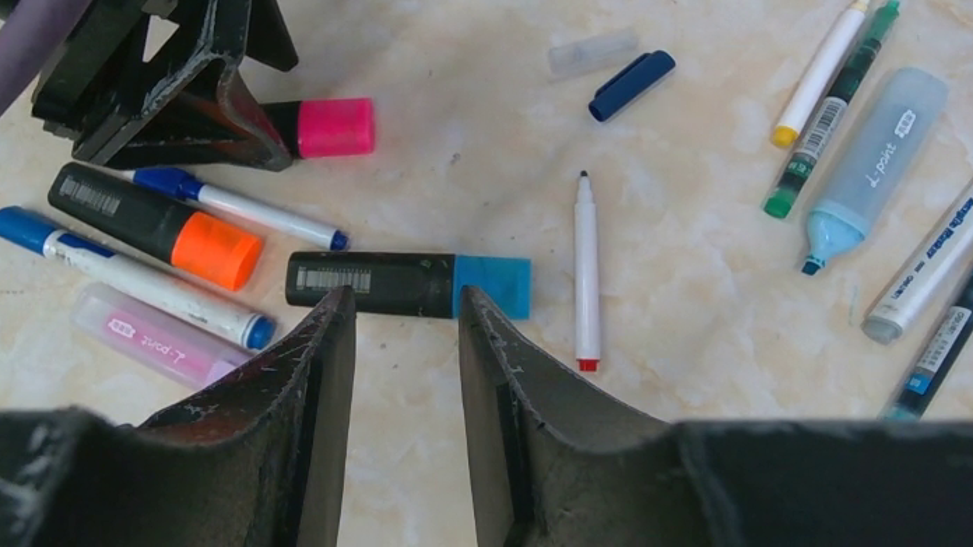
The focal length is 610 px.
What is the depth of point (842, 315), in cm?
25.2
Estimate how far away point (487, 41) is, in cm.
29.1
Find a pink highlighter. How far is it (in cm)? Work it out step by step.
Location: (165, 344)
Endpoints: (145, 364), (169, 316)
Span in the image = √((169 − 145)² + (364 − 316)²) = 54 px
Real span ≈ 2.2 cm
Depth = focal length × real span ÷ span in the image = 610 × 2.2 ÷ 54 = 24.9 cm
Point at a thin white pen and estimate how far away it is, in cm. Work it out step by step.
Location: (586, 206)
Endpoints: (585, 171), (589, 371)
Span in the image = √((589 − 585)² + (371 − 171)²) = 200 px
Real span ≈ 8.6 cm
Depth = focal length × real span ÷ span in the image = 610 × 8.6 ÷ 200 = 26.2 cm
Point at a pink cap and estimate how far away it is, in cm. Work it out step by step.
Location: (334, 132)
Endpoints: (299, 129), (374, 127)
Span in the image = √((374 − 299)² + (129 − 127)²) = 75 px
Real span ≈ 3.4 cm
Depth = focal length × real span ÷ span in the image = 610 × 3.4 ÷ 75 = 27.7 cm
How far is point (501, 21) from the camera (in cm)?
29.3
